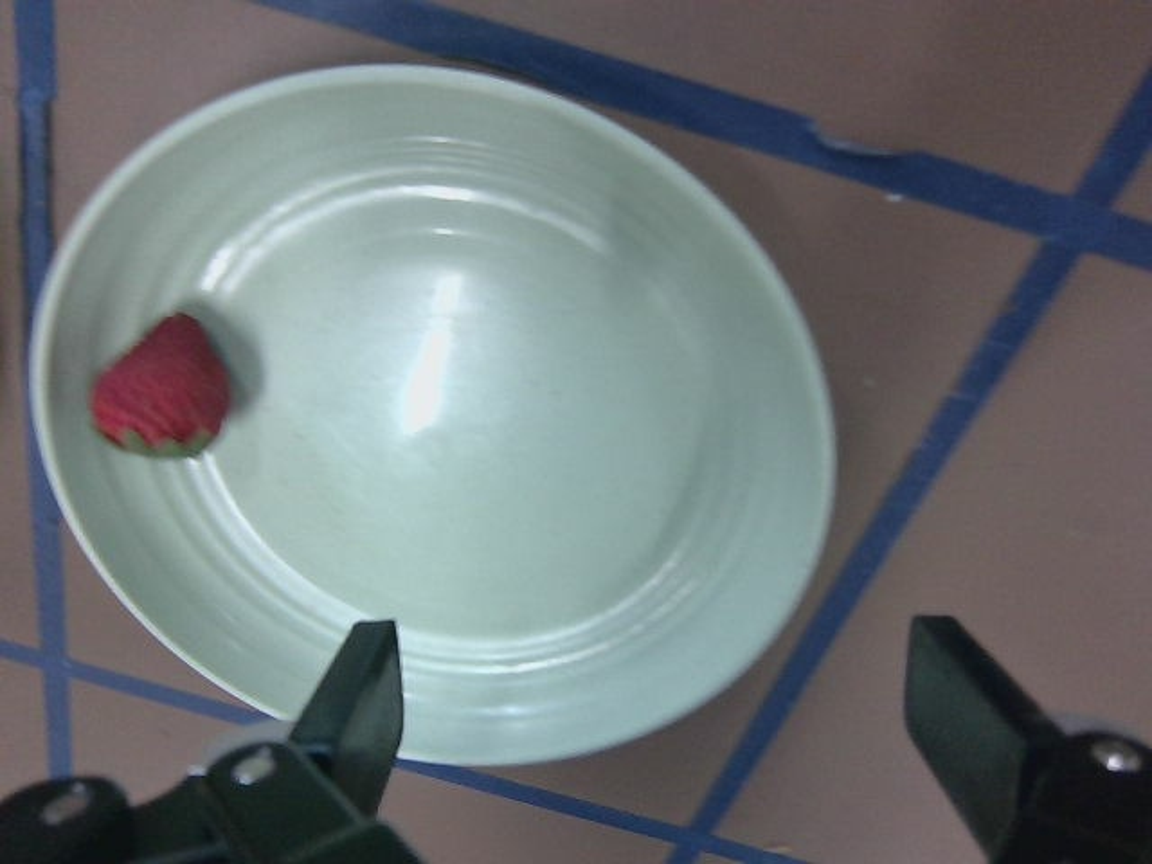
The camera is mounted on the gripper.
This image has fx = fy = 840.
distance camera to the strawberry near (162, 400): 19.6 centimetres
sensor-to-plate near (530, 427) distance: 21.6 centimetres
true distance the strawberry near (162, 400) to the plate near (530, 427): 8.7 centimetres
